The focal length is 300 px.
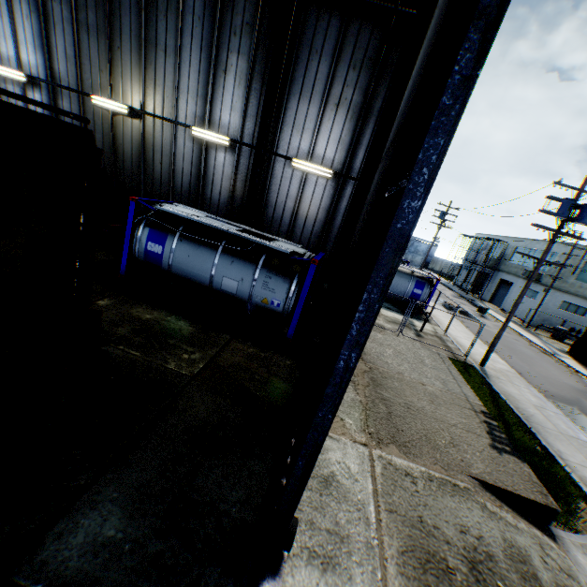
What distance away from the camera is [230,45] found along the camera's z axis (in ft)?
35.1

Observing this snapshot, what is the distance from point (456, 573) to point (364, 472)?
6.25 ft

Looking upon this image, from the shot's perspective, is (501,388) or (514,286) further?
(514,286)

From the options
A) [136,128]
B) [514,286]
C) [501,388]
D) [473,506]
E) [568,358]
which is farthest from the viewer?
[514,286]

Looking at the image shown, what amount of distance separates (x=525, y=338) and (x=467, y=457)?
26819 mm

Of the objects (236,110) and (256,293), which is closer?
(256,293)

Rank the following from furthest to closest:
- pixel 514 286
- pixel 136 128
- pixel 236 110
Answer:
pixel 514 286 > pixel 136 128 > pixel 236 110

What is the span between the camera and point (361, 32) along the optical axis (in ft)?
31.9

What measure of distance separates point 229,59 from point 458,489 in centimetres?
1462

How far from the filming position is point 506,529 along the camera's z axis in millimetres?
5879

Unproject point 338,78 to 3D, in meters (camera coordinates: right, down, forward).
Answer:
(1.54, -7.44, 10.39)

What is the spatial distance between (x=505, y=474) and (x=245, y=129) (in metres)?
13.7

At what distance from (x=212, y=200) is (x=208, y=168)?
1315 mm

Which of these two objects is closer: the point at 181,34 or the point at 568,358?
the point at 181,34

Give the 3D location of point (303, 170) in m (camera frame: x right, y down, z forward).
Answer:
(0.38, -4.70, 11.51)

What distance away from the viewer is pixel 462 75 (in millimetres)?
2459

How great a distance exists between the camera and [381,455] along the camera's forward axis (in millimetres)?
6590

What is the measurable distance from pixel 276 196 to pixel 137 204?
5323 mm

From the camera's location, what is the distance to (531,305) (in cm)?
3582

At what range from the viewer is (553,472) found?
29.0 feet

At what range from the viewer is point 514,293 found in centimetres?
3970

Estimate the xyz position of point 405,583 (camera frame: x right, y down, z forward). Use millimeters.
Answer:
(1605, 4159, 4277)

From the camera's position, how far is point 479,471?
710cm
